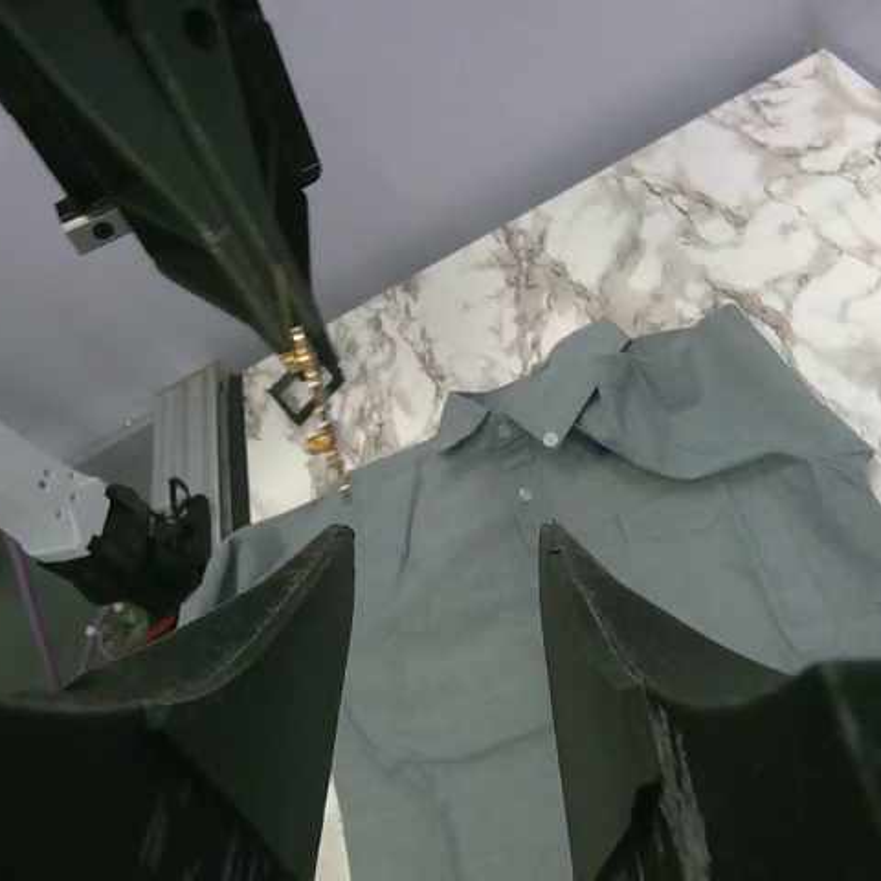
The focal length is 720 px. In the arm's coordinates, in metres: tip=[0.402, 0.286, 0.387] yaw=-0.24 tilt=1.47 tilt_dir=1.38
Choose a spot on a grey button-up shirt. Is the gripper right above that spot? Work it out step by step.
Grey button-up shirt: at (683, 454)
Where the gripper would land: (703, 787)
Error right in the picture ≈ 0.027 m (measured parallel to the ground, though from here the point appears left of the landing spot)
Error up in the picture ≈ 0.220 m
Picture right, in the arm's axes = (cos(yaw), sin(yaw)) = (cos(-0.24), sin(-0.24)) = (0.971, -0.238)
Picture up, in the arm's axes = (-sin(yaw), cos(yaw)) = (0.238, 0.971)
Move = error right × picture right + error up × picture up = 0.027 × (0.971, -0.238) + 0.220 × (0.238, 0.971) = (0.079, 0.207) m
Target = tip + move = (0.402, 0.286) + (0.079, 0.207) = (0.481, 0.493) m
Distance to move = √(0.079² + 0.207²) = 0.222 m
Lined up (within 0.02 m)? 0.222 ≥ 0.02, so no
